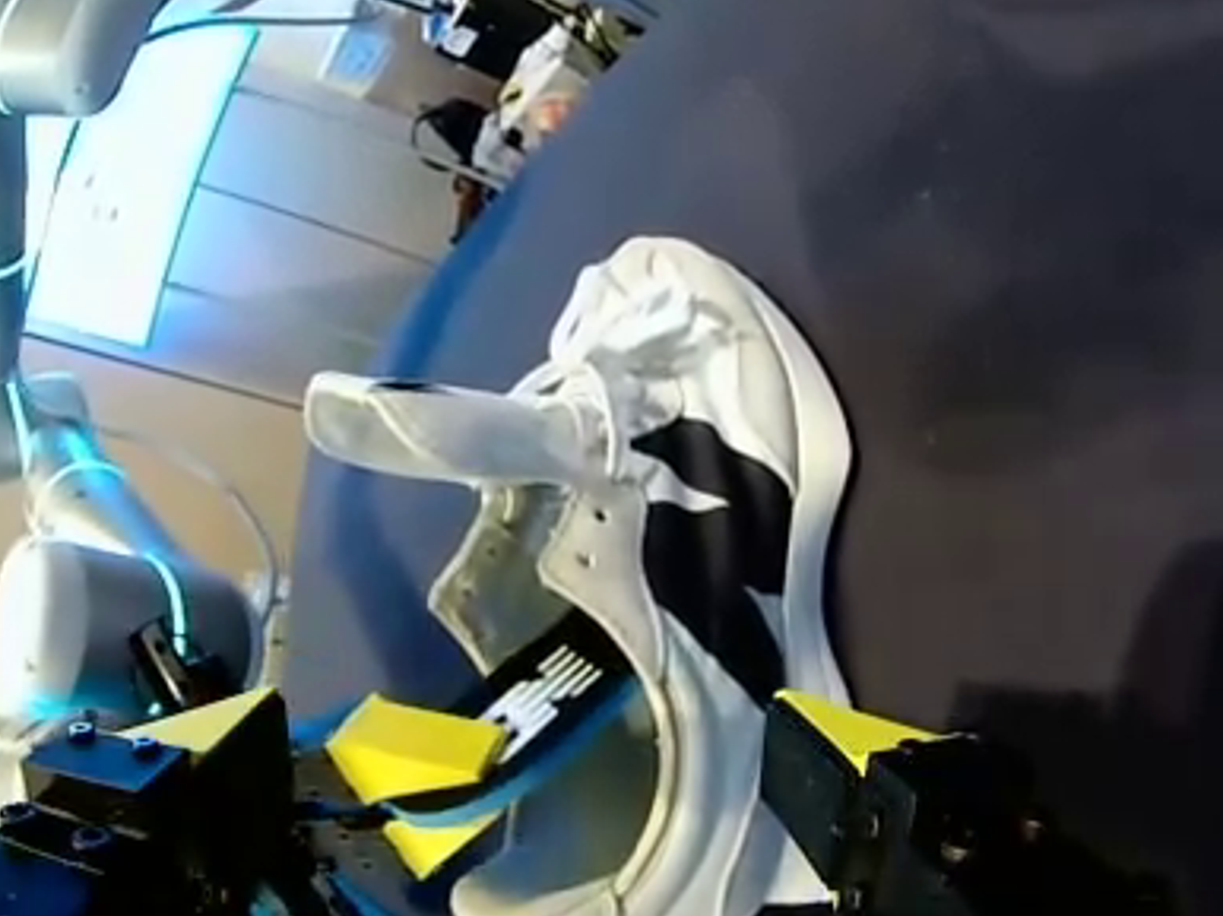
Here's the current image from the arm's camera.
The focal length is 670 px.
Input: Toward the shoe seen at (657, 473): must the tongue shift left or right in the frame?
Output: Right.
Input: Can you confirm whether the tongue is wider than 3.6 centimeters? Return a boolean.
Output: False
